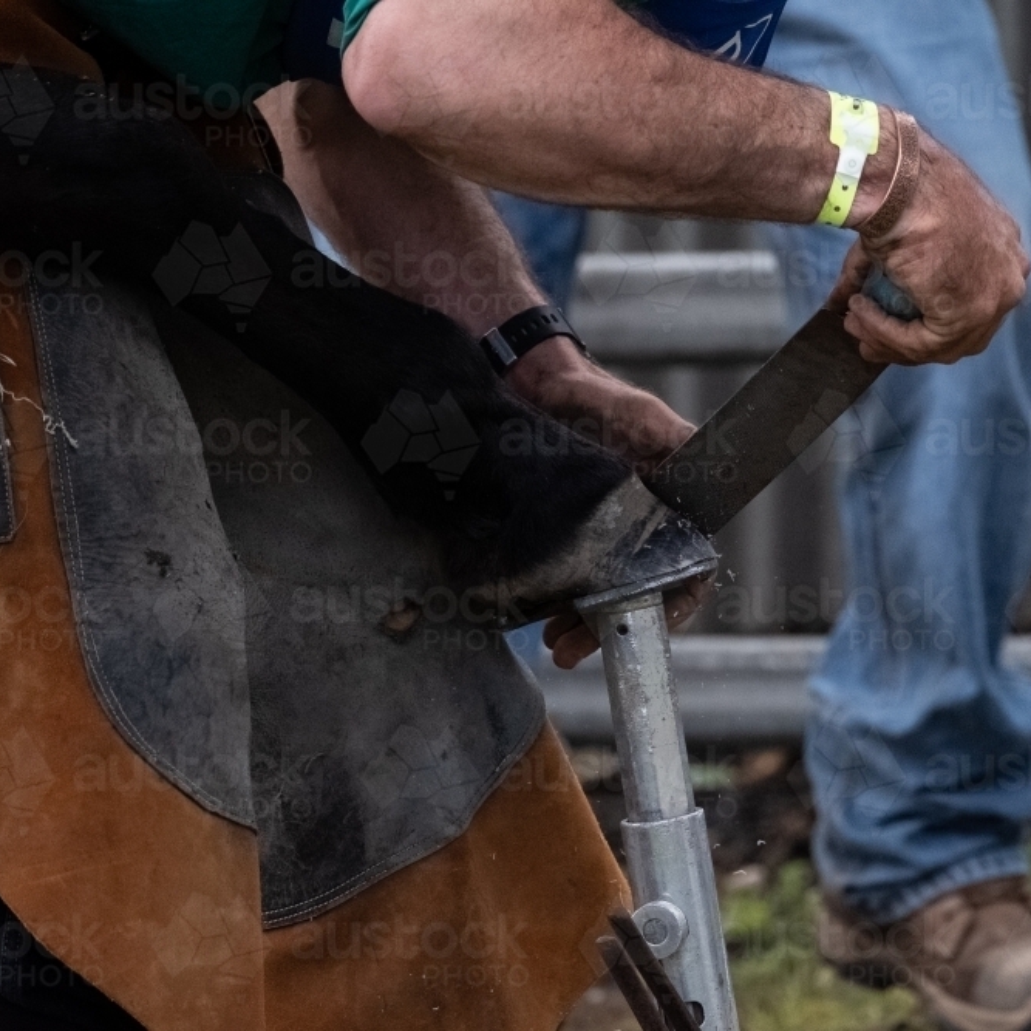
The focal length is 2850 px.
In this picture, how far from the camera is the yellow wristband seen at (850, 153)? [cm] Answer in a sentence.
Looking through the camera, the yellow wristband seen at (850, 153) is about 152.4 centimetres away.
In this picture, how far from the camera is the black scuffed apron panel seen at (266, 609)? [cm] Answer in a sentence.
Looking through the camera, the black scuffed apron panel seen at (266, 609) is about 159.4 centimetres away.
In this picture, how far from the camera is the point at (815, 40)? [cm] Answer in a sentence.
Looking through the camera, the point at (815, 40) is about 244.8 centimetres away.
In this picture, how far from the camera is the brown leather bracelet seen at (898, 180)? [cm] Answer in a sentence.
Looking through the camera, the brown leather bracelet seen at (898, 180) is about 152.6 centimetres away.
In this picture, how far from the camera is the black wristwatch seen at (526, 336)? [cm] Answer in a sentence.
Looking through the camera, the black wristwatch seen at (526, 336) is about 177.9 centimetres away.
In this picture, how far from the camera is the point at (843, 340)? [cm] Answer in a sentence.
Looking through the camera, the point at (843, 340) is about 159.8 centimetres away.
